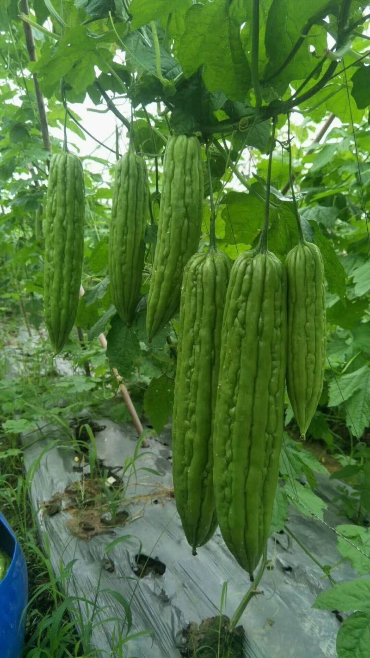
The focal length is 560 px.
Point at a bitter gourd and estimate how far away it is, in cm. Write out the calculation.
Pixel: (250, 403)
Edge pixels: (243, 567), (258, 251)
Apparent size = √((258 − 243)² + (567 − 251)²) = 316 px
Actual size ≈ 26.8 cm
Distance from the camera = focal length × actual size ÷ apparent size = 560 × 26.8 ÷ 316 = 47.5 cm
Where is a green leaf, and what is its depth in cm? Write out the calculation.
Pixel: (330, 263)
Edge pixels: (314, 221), (343, 298)
Apparent size = √((343 − 314)² + (298 − 221)²) = 82 px
Actual size ≈ 9.8 cm
Distance from the camera = focal length × actual size ÷ apparent size = 560 × 9.8 ÷ 82 = 66.9 cm
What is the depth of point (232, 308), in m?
0.49
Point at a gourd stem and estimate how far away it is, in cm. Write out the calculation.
Pixel: (268, 197)
Edge pixels: (262, 252), (275, 117)
Apparent size = √((275 − 262)² + (252 − 117)²) = 136 px
Actual size ≈ 12.1 cm
Distance from the camera = focal length × actual size ÷ apparent size = 560 × 12.1 ÷ 136 = 49.8 cm
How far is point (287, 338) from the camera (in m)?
0.51
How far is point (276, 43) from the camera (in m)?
0.49
